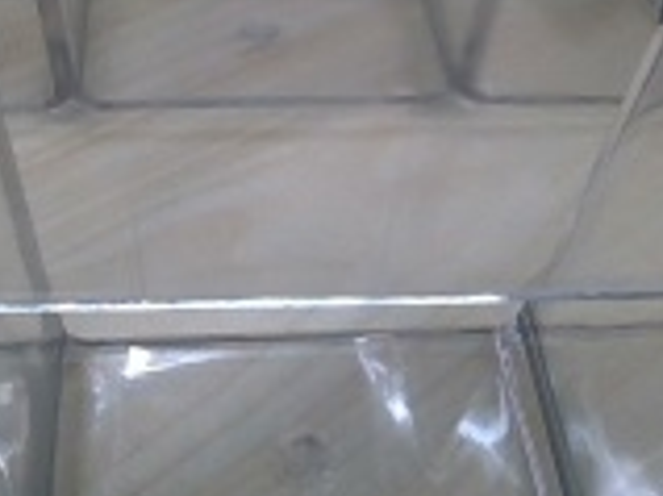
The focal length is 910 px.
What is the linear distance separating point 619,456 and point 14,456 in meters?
0.09

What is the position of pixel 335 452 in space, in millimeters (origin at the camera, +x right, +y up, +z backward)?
(0, -32, -147)

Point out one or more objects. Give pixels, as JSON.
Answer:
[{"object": "clear plastic box", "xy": [277, 323]}]

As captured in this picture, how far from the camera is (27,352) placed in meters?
0.15

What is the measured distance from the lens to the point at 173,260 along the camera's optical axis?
16.4cm

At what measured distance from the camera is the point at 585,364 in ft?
0.52

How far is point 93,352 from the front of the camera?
0.502 ft

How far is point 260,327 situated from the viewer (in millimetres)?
159

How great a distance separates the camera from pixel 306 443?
0.485ft

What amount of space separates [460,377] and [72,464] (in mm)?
64

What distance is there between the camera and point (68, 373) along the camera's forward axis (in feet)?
0.49

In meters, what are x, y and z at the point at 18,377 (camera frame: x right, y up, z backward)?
(-0.050, -0.020, -0.141)

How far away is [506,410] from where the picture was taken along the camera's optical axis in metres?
0.15
